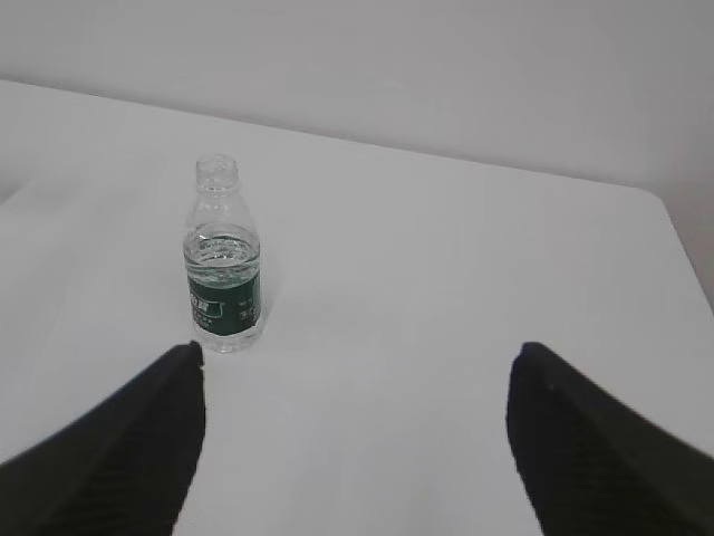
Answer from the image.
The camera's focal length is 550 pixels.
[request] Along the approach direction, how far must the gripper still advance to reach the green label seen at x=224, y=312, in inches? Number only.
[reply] 11.2
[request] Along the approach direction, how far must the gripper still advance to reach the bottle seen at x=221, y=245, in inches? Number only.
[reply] 11.1
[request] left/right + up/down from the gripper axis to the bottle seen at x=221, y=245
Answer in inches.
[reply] 3.8 left, 3.8 down
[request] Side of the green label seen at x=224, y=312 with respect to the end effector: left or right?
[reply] left
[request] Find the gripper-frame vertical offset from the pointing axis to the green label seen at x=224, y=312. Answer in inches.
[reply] 6.2 down
